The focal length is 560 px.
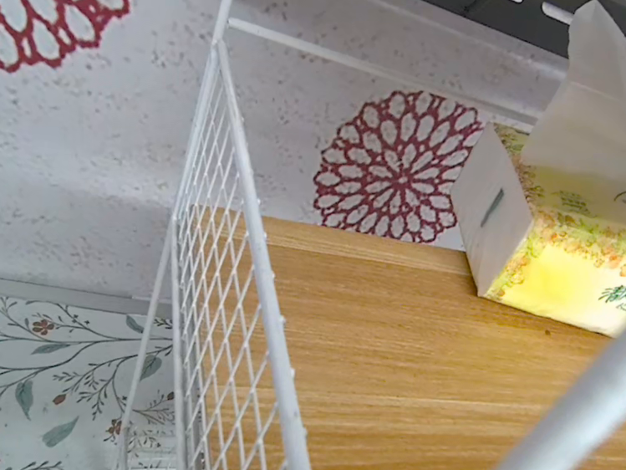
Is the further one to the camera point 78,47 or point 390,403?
point 78,47

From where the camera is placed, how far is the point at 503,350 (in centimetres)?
23.4

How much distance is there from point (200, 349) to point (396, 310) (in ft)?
0.287

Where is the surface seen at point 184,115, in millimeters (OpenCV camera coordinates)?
(-102, -85, 456)

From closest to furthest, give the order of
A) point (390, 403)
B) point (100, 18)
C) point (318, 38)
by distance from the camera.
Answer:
1. point (390, 403)
2. point (100, 18)
3. point (318, 38)

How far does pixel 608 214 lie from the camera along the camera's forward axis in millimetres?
248

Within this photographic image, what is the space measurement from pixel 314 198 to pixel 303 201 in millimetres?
10

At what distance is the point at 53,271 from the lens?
0.515 meters

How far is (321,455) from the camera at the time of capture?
0.167 meters

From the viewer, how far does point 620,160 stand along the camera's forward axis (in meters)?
0.255

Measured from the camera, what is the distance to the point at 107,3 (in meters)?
0.400

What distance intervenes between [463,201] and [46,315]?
1.181 feet

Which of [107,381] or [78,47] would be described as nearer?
[78,47]

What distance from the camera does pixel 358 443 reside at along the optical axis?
0.174 m

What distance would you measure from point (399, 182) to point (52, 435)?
352 mm

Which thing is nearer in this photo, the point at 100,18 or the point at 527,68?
the point at 100,18

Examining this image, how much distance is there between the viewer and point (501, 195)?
10.44 inches

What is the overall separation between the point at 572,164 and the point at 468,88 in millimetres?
239

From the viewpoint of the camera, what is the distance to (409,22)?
1.464 ft

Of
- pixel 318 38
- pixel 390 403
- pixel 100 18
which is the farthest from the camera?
pixel 318 38

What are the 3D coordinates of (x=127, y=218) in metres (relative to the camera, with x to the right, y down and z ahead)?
(-0.164, -0.011, 0.501)

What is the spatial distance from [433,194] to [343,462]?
1.332 ft

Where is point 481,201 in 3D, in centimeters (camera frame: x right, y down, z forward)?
(8.2, -1.4, 27.8)
